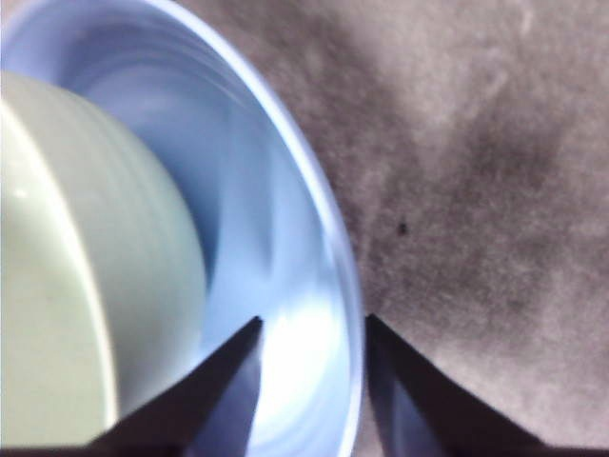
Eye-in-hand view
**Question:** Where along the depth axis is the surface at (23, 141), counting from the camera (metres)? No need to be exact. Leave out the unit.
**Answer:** 0.09

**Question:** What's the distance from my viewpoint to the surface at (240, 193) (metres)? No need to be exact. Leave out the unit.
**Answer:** 0.14

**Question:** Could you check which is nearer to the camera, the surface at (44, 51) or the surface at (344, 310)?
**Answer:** surface at (344, 310)

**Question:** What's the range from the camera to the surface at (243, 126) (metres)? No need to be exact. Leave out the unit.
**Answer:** 0.13

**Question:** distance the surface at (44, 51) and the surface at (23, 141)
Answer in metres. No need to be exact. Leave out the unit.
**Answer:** 0.08

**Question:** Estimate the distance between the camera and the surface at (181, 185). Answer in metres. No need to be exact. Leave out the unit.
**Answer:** 0.15

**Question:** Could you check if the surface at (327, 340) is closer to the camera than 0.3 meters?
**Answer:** Yep

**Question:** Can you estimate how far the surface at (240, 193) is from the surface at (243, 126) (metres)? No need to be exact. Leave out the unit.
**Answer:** 0.02

